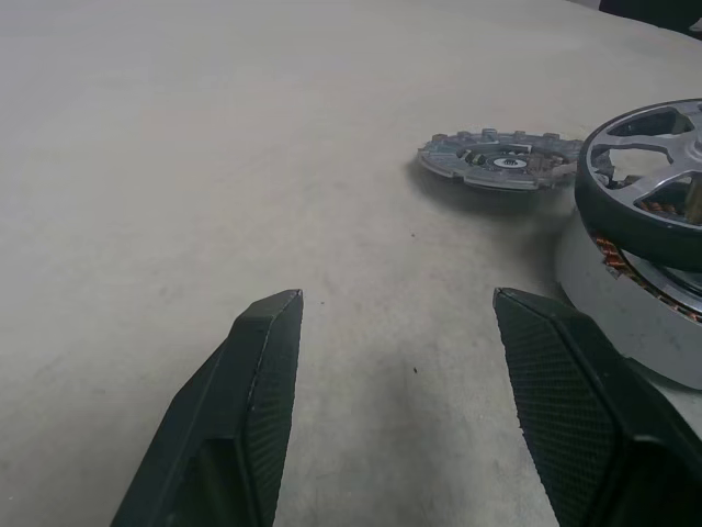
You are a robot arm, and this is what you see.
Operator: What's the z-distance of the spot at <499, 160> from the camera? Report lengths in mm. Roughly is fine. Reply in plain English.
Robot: Somewhere near 209 millimetres.
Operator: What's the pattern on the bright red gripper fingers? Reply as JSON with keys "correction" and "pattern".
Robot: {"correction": "the gripper fingers are black, not red", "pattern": "fine ridged texture on the inner faces"}
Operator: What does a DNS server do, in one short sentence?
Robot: It translates domain names into IP addresses.
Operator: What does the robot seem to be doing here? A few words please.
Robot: Handling or assembling motor-like parts
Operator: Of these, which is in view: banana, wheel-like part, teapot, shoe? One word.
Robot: Wheel-like
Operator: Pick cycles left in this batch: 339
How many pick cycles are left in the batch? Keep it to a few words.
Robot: 339 pick cycles
